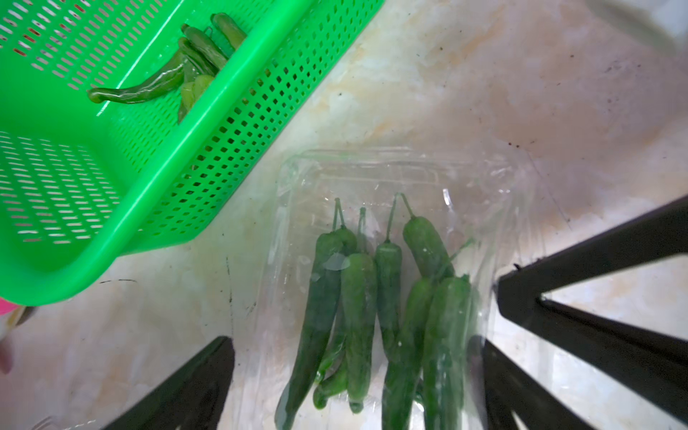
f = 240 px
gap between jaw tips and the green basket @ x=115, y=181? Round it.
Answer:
29 cm
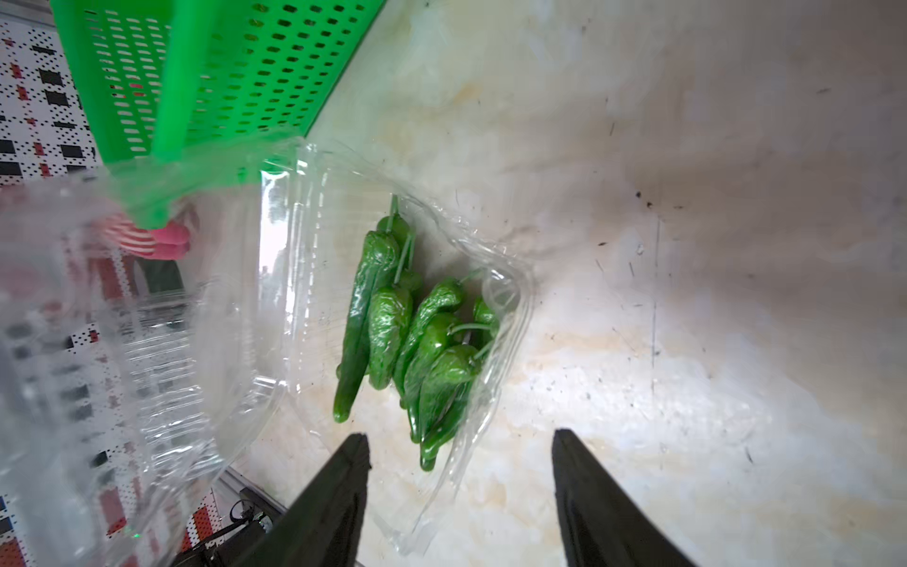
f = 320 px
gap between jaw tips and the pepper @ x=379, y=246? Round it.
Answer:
12 cm
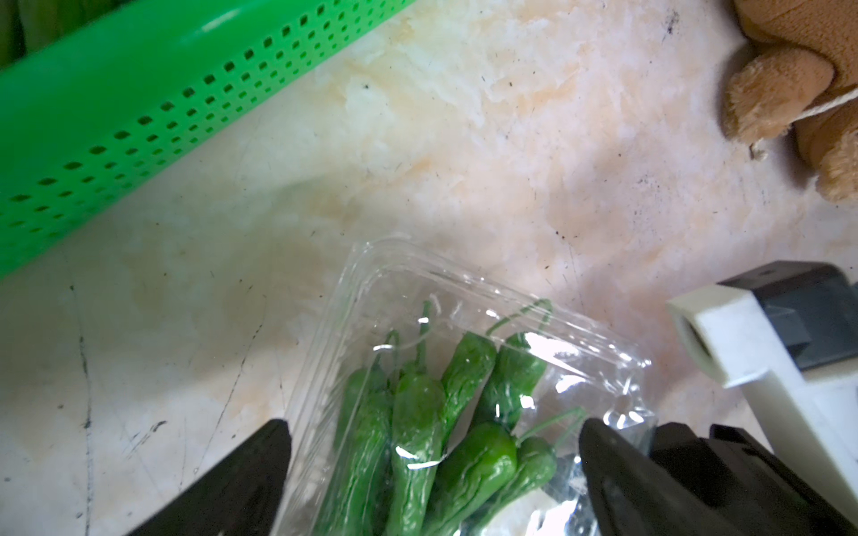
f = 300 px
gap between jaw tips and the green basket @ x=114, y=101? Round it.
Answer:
12 cm
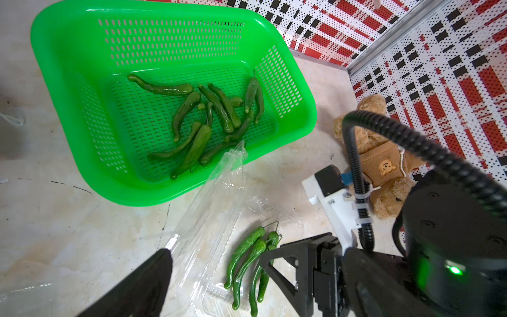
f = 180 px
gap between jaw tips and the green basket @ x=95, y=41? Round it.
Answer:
35 cm
